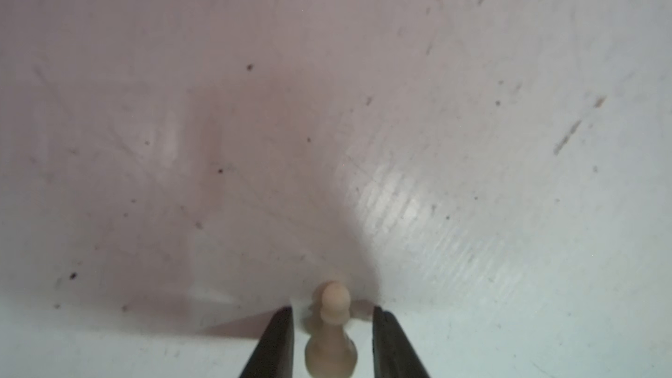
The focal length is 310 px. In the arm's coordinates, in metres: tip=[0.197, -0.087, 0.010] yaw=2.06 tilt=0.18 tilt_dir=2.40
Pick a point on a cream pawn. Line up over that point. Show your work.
Cream pawn: at (329, 345)
Where the gripper would land: (330, 328)
Offset right in the image ≈ -0.001 m
Offset up in the image ≈ -0.005 m
Image right, in the arm's axes = (cos(yaw), sin(yaw)) = (cos(2.06), sin(2.06)) = (-0.470, 0.883)
Image up, in the arm's axes = (-sin(yaw), cos(yaw)) = (-0.883, -0.470)
Move = offset right × image right + offset up × image up = -0.001 × (-0.470, 0.883) + (-0.005) × (-0.883, -0.470) = (0.005, 0.001) m
Target = tip + move = (0.197, -0.087) + (0.005, 0.001) = (0.202, -0.086) m
Length of the move = √(0.005² + 0.001²) = 0.005 m
Already lined up (within 0.02 m)? 0.005 < 0.02, so yes
